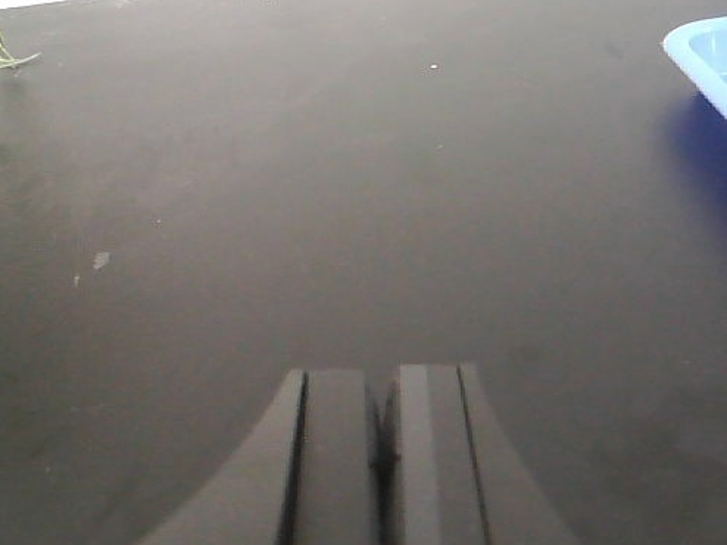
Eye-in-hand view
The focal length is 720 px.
depth of the spot at (615, 517)	23.1 cm.
line length the spot at (615, 517) to the spot at (456, 95)	31.6 cm.
depth to the spot at (417, 221)	37.1 cm.
the spot at (11, 270) / the spot at (405, 438) distance	35.6 cm.
